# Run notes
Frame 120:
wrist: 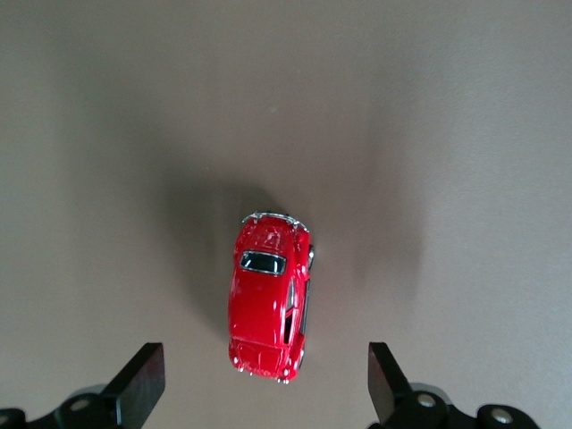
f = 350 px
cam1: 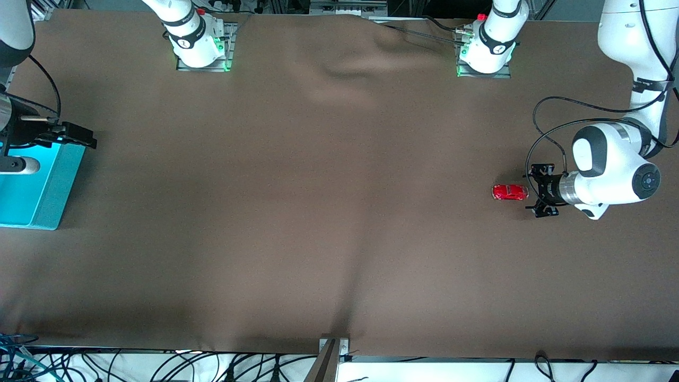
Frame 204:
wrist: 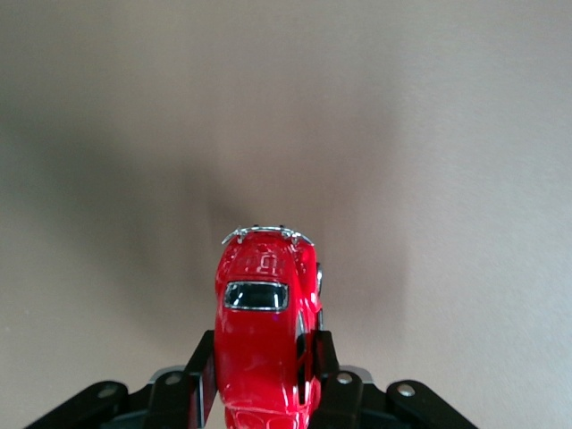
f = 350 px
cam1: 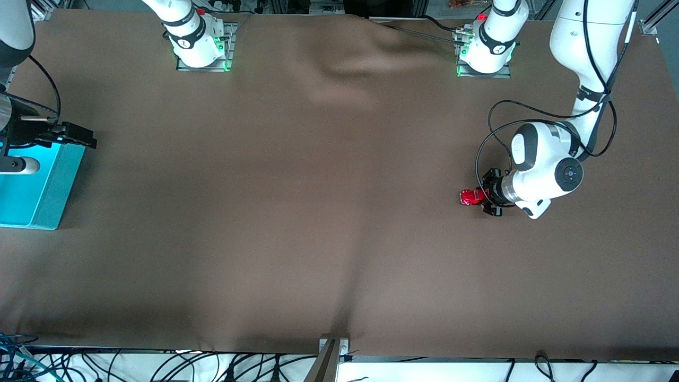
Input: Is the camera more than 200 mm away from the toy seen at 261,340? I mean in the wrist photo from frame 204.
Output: No.
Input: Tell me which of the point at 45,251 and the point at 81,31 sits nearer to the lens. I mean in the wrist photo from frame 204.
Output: point at 81,31
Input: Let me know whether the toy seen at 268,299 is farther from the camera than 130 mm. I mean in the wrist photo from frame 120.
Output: Yes.
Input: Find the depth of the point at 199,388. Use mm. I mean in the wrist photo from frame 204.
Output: 123
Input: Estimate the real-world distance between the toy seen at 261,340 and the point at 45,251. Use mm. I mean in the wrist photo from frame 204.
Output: 151
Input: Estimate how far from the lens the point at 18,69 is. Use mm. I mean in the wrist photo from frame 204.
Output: 175
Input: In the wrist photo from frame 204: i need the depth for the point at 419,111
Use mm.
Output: 147
